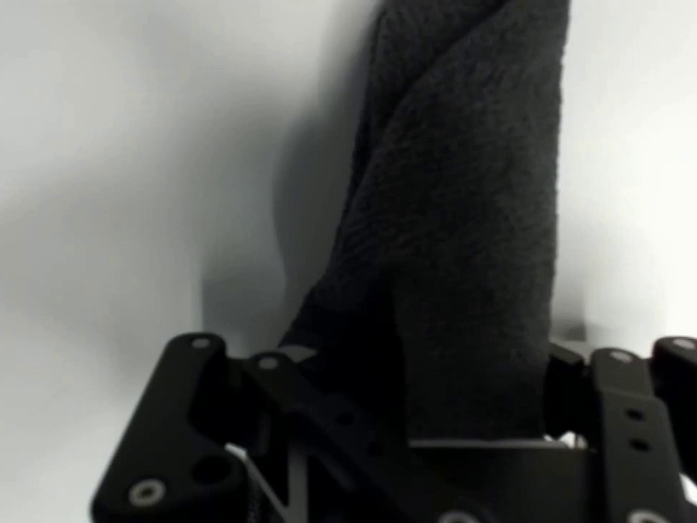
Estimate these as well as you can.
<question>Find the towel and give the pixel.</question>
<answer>[464, 188]</answer>
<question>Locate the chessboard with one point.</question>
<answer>Not in this picture.</answer>
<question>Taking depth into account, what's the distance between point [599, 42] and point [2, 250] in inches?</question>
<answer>7.3</answer>
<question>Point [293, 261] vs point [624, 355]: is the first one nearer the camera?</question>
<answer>No.</answer>
